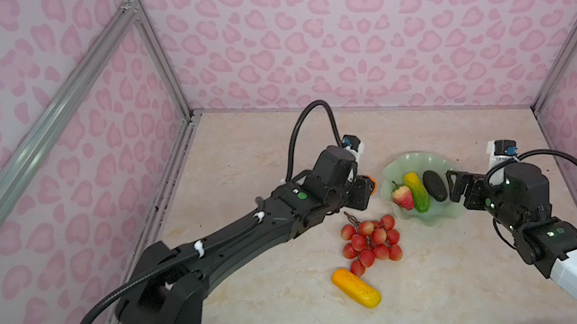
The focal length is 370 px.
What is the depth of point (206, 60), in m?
1.12
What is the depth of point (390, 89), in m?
1.21
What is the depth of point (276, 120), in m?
1.21
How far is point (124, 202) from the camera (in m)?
0.95
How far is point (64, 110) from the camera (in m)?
0.70
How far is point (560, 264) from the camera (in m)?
0.53
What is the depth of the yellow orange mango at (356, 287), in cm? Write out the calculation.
Edge pixels: (333, 271), (380, 303)
Real size: about 12.4 cm
Apparent size = sqrt((380 - 333)^2 + (303 - 271)^2) = 57 px
Distance = focal length * real size / apparent size = 370 * 12.4 / 57 = 80.5 cm
